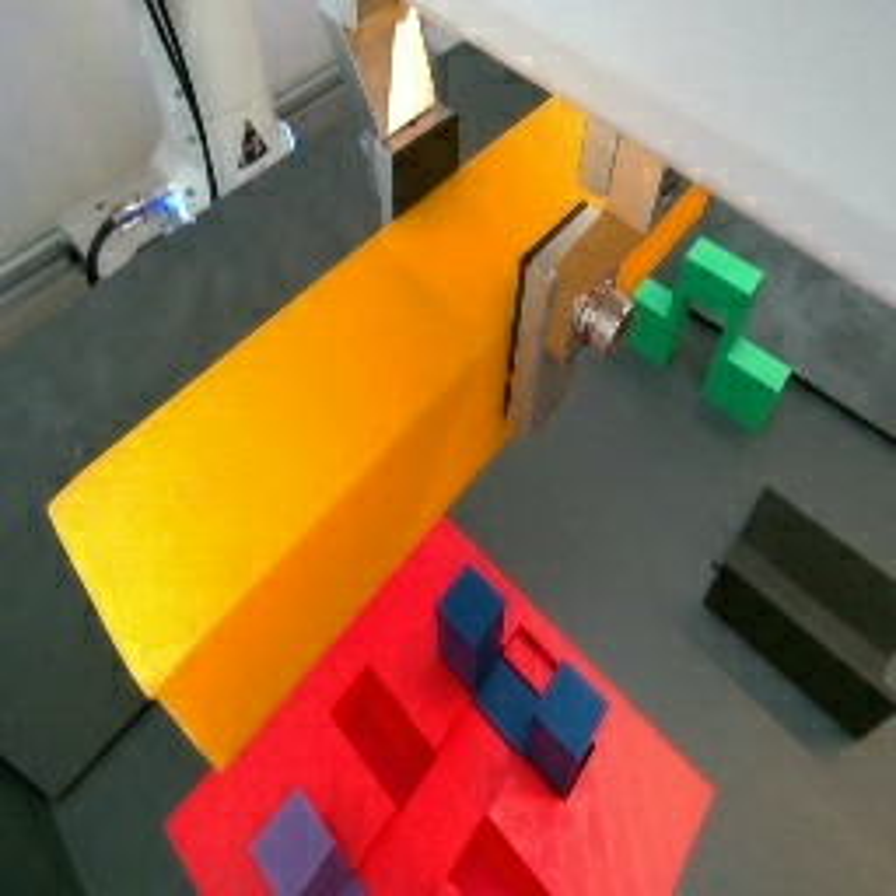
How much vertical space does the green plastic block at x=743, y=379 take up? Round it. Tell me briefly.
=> Its top is 4 cm up.
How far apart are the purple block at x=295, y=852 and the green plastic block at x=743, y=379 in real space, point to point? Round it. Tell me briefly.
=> Around 47 cm, point to point.
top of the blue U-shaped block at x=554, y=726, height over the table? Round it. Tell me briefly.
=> Its top is 11 cm up.
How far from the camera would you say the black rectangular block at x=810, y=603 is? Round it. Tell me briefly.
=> 43 cm or so.
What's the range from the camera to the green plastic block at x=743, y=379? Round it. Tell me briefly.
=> About 50 cm.
